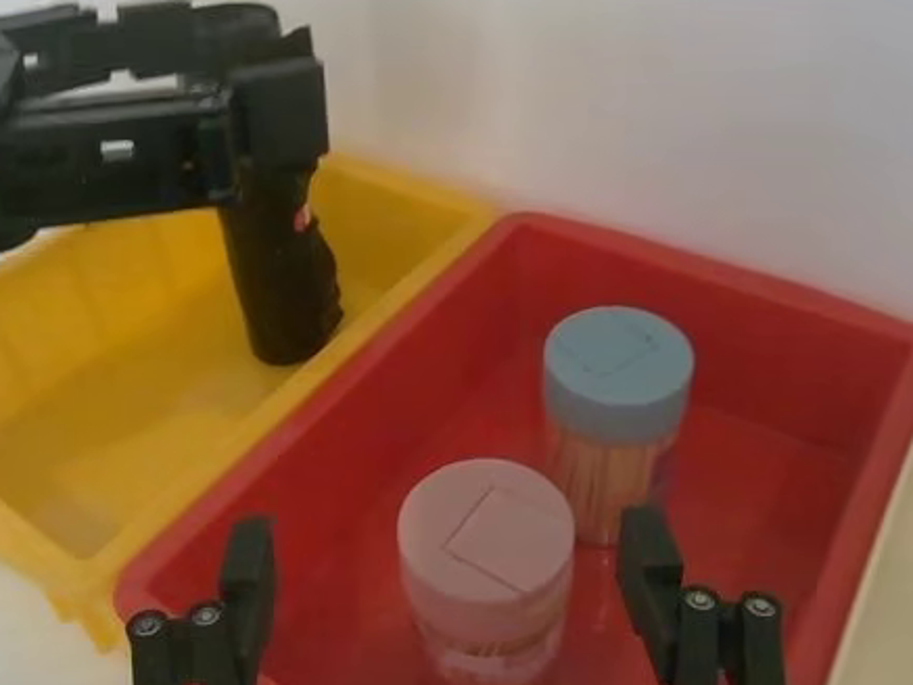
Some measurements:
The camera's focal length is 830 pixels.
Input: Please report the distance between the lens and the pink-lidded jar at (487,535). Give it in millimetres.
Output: 228 mm.
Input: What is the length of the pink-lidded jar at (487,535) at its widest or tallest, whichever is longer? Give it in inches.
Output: 2.6 in.
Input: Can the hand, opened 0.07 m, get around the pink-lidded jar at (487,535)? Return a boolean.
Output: True
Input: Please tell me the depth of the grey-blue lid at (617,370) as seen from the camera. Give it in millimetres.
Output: 273 mm.
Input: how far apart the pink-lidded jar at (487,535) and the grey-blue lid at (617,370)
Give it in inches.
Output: 3.1 in.
